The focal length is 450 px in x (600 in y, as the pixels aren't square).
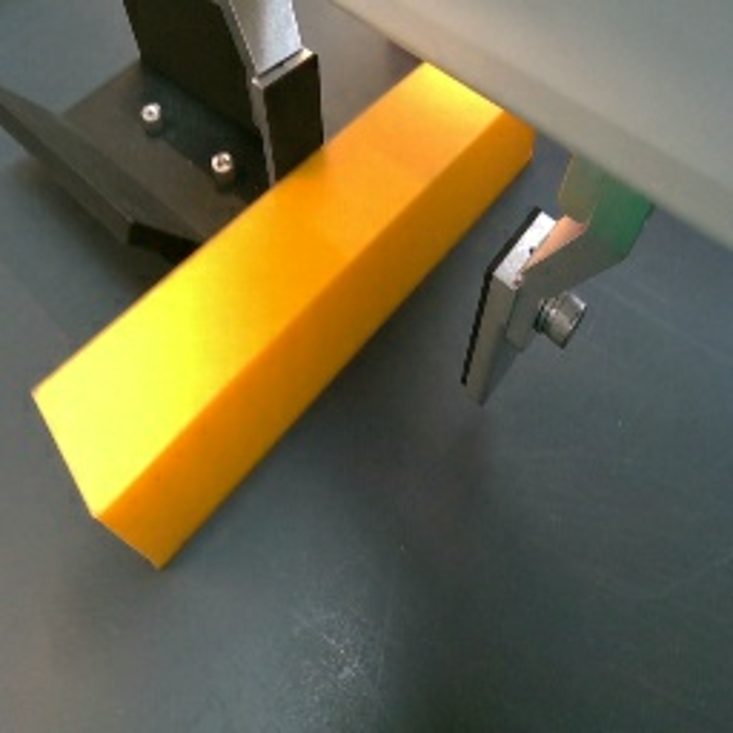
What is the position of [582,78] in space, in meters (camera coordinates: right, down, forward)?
(0.029, -0.028, 0.058)

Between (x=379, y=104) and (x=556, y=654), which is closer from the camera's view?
(x=556, y=654)

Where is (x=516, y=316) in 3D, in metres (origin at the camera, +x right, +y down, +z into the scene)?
(0.044, -0.010, 0.123)

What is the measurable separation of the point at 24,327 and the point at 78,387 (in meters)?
0.083

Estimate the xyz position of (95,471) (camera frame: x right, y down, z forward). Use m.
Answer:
(-0.064, 0.019, 0.108)

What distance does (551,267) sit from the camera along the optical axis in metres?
0.107

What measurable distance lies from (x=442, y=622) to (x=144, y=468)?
0.280 feet

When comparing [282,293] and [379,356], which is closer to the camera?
[282,293]

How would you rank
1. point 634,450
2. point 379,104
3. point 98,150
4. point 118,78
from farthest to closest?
1. point 118,78
2. point 98,150
3. point 379,104
4. point 634,450

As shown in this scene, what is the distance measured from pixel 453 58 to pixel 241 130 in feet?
0.540

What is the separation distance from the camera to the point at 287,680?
0.396 ft

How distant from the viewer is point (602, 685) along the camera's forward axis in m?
0.117

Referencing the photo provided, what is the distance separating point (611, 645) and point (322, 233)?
0.397 ft

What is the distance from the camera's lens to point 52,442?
15.4cm

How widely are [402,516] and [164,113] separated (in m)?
0.189

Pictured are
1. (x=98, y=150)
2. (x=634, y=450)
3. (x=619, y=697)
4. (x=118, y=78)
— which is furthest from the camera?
(x=118, y=78)

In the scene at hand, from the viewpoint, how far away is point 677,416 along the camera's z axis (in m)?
0.149

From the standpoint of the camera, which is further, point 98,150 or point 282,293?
point 98,150

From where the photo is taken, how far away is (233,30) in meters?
0.149

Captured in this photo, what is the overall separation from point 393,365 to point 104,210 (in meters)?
0.106

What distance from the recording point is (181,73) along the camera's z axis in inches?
8.78

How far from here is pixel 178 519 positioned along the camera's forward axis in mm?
128

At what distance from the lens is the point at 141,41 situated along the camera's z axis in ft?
0.763
